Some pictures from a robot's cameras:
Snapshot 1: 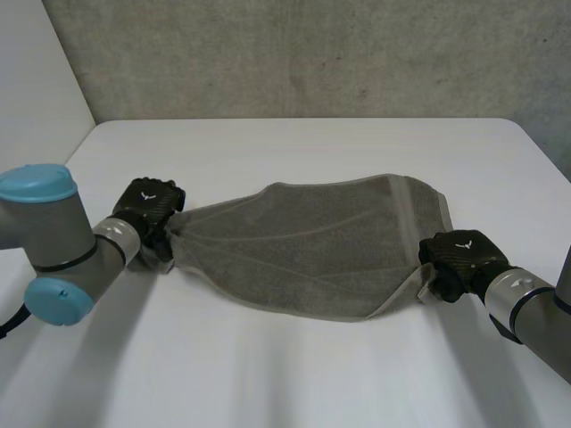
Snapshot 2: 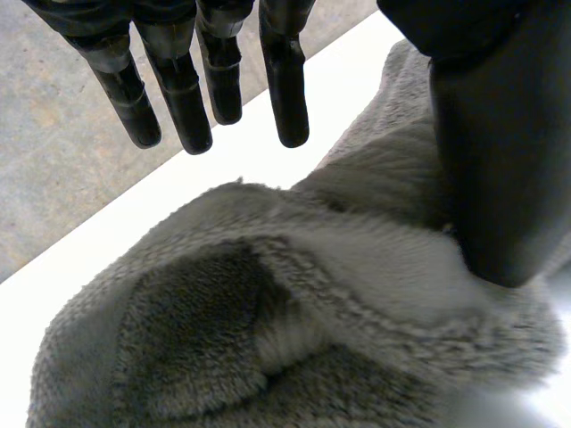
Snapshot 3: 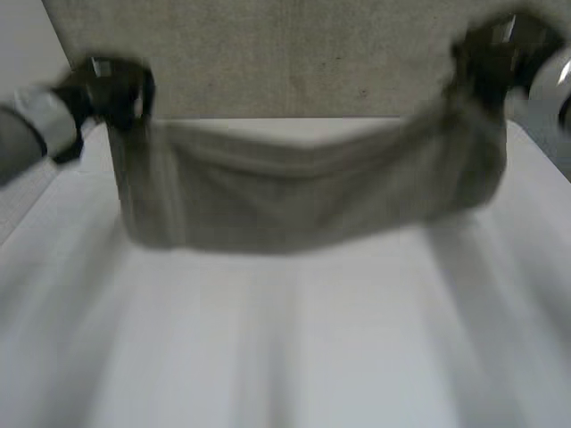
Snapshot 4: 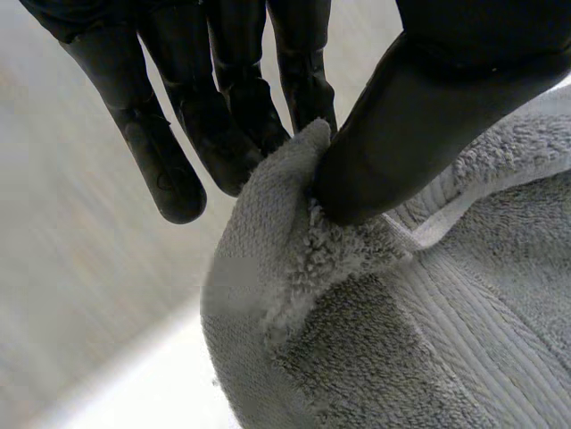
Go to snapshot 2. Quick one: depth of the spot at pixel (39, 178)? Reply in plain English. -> Its depth is about 49.9 centimetres.
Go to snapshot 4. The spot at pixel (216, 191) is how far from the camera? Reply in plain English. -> Estimated at 59.8 centimetres.
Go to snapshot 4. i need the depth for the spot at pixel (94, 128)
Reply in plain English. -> The depth is 49.5 centimetres.
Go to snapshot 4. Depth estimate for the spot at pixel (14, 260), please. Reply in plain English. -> 45.7 centimetres.
